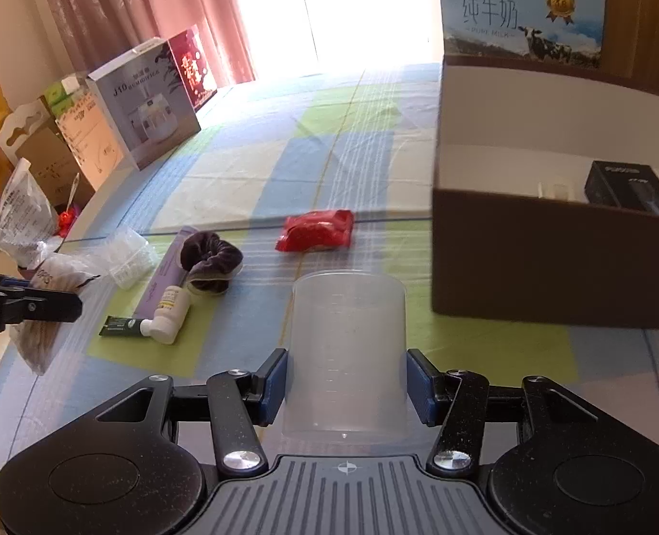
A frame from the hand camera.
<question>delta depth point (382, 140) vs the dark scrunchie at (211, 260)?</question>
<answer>The front-to-back separation from the dark scrunchie at (211, 260) back to point (382, 140) is 13.9 cm.</answer>
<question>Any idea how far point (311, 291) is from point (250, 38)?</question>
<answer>The vector from point (311, 291) to point (250, 38) has a length of 158.2 cm.</answer>
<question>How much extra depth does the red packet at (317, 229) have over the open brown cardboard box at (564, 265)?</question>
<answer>Compared with the open brown cardboard box at (564, 265), the red packet at (317, 229) is farther from the lens by 13.7 cm.</answer>
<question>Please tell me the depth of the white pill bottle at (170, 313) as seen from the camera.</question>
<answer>The distance between the lens and the white pill bottle at (170, 313) is 29.3 cm.</answer>
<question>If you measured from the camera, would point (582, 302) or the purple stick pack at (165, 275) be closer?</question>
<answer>Between point (582, 302) and the purple stick pack at (165, 275), the one more in the foreground is point (582, 302).</answer>
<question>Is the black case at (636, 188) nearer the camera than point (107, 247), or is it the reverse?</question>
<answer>In the comparison between the black case at (636, 188) and point (107, 247), the closer to the camera is the black case at (636, 188).</answer>
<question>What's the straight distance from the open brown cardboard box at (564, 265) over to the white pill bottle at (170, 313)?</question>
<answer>The distance of the open brown cardboard box at (564, 265) from the white pill bottle at (170, 313) is about 30.6 cm.</answer>
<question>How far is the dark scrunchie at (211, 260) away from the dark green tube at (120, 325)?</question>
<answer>Between the dark scrunchie at (211, 260) and the dark green tube at (120, 325), the distance is 12.2 cm.</answer>
